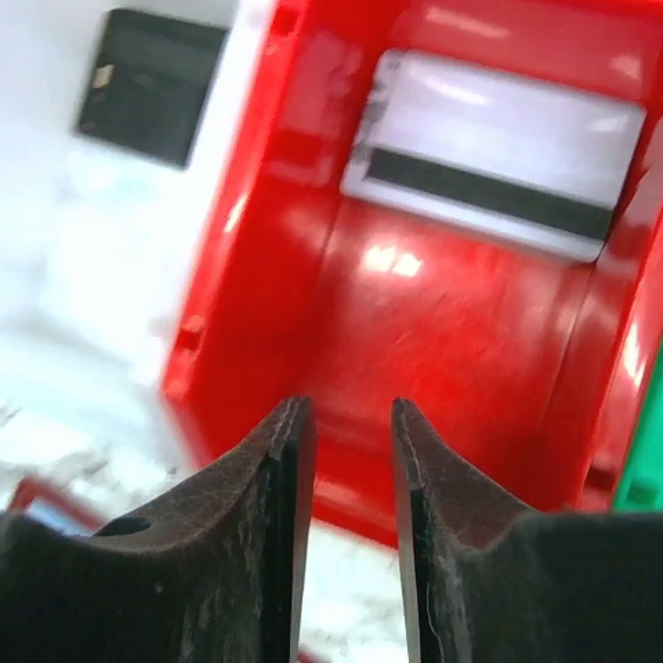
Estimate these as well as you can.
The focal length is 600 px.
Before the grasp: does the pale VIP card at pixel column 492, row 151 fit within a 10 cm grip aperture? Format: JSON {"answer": true}
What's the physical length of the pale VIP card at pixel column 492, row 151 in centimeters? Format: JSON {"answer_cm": 9.2}
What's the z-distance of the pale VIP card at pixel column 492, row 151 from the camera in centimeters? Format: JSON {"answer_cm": 20.6}
